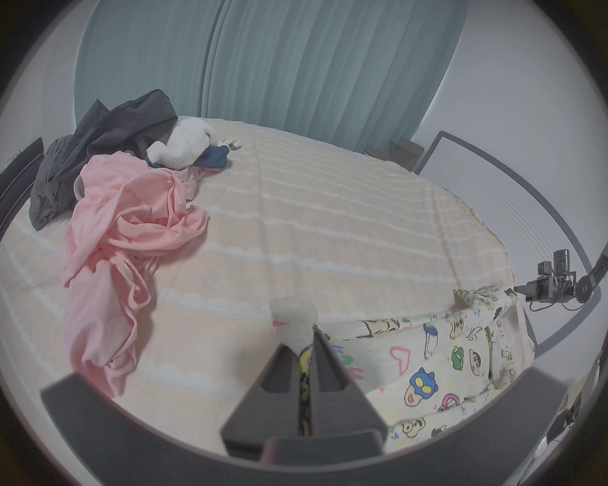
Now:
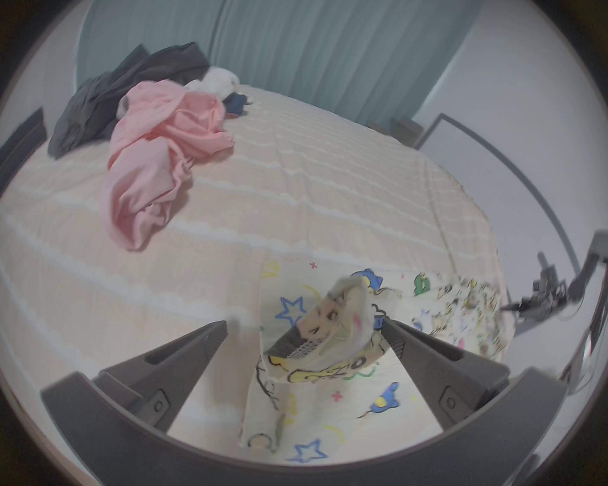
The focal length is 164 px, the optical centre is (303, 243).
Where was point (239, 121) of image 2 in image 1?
[219, 180]
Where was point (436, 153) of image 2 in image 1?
[439, 174]
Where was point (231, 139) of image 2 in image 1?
[200, 222]
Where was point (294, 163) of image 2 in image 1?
[281, 242]
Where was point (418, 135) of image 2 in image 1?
[418, 156]
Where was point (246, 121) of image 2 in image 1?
[228, 179]
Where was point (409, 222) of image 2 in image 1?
[423, 289]
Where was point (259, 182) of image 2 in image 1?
[235, 290]
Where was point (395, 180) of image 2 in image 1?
[404, 225]
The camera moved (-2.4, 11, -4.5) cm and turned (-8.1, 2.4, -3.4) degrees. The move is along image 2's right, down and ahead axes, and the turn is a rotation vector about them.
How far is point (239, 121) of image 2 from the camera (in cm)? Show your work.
In image 1: (219, 180)
Lens distortion: too large to triangulate
Depth ≈ 33.2 cm
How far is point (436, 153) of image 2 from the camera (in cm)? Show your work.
In image 1: (439, 174)
Lens distortion: too large to triangulate
Depth ≈ 92.7 cm
